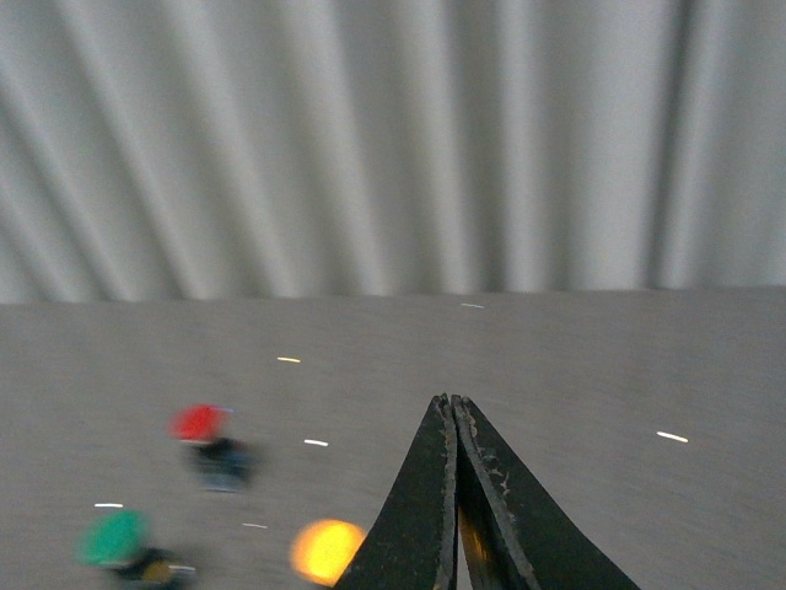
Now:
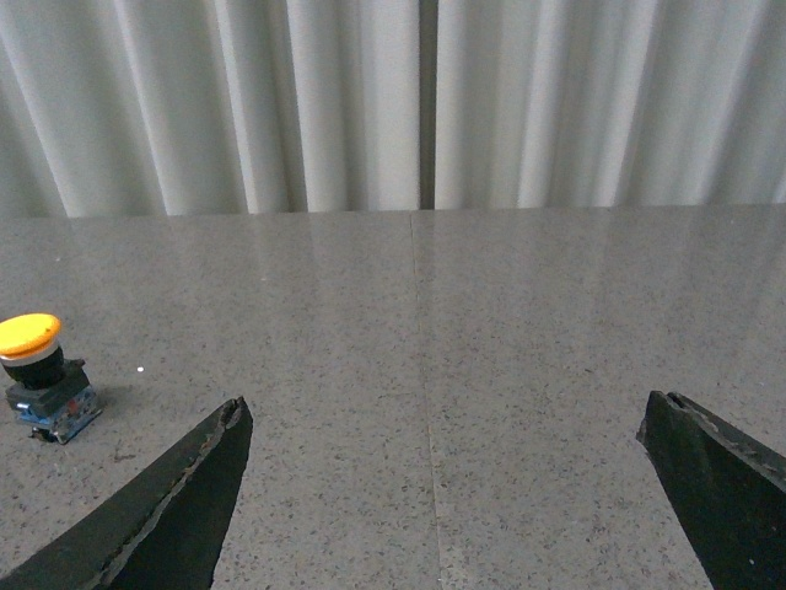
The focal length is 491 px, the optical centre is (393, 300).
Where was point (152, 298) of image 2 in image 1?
[385, 423]
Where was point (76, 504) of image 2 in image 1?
out of view
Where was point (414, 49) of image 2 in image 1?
[656, 119]
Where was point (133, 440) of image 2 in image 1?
out of view
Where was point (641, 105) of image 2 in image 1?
out of view
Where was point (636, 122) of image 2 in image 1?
out of view
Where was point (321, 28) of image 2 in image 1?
[543, 105]
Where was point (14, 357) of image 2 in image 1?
out of view
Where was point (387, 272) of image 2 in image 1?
[634, 398]
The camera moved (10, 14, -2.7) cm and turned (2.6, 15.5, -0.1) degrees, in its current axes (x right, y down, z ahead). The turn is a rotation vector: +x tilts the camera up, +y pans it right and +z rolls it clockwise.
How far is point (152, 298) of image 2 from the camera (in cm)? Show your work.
In image 1: (385, 423)
Lens distortion: small
With the camera's turn undone = (385, 423) rotated by (-2.6, -15.5, 0.1) degrees = (247, 453)
Shift in y = 453 - 298 = 155 px
Pixels from centre = 453 - 300 = 153 px
Depth = (focal length × move down - pixels from centre × move ahead) / shift = (491 × 14 - 153 × (-2.7)) / 155 = (6874 - (-413.1)) / 155 = 7287.1 / 155 = 47.0 cm
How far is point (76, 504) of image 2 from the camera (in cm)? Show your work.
In image 1: out of view, so can't triangulate
Depth ≈ 26.8 cm
